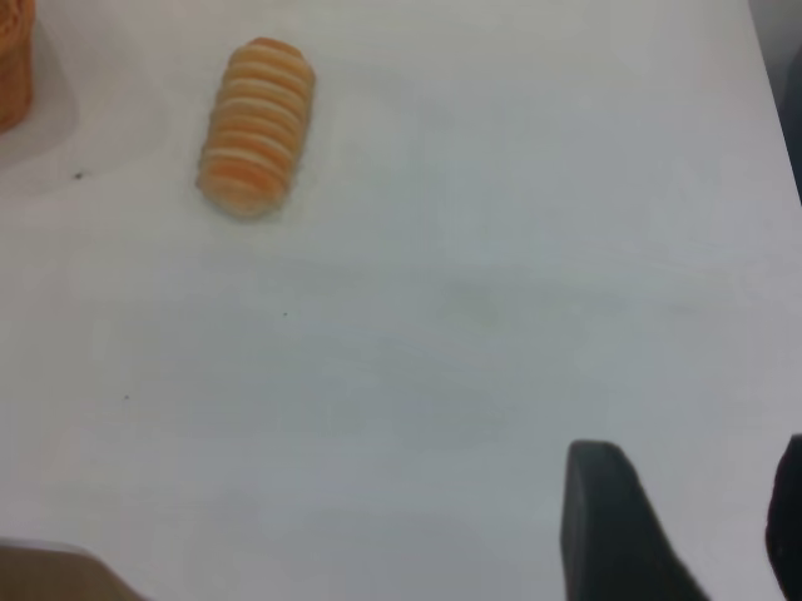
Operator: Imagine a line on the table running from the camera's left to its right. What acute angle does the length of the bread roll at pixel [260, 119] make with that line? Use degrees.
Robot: 85°
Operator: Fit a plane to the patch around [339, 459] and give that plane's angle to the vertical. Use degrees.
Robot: 90°
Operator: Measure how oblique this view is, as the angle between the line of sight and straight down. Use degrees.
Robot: 31°
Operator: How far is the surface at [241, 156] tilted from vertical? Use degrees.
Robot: 81°
